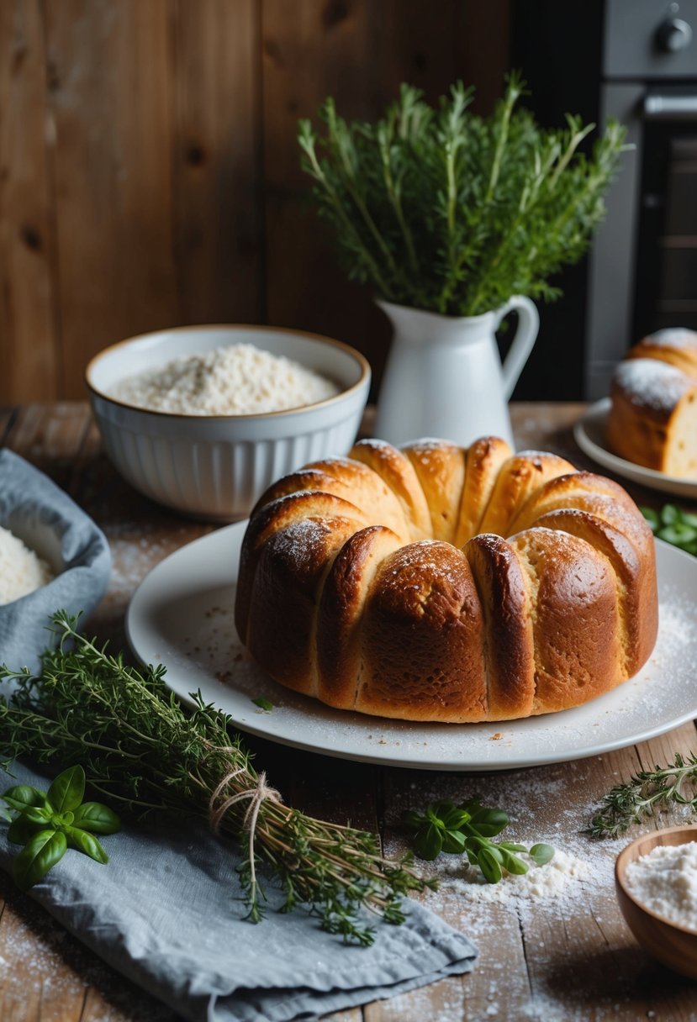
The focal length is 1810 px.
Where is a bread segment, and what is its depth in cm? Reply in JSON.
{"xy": [505, 625], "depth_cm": 97.6}
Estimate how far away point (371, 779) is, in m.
0.990
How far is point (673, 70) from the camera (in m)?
1.742
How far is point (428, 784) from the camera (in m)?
0.985
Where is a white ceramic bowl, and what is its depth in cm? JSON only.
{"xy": [223, 443], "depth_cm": 124.3}
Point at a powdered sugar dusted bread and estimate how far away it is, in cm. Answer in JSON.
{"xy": [446, 582], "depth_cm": 97.9}
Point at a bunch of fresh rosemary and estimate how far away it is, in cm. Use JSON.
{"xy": [458, 197], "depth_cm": 126.4}
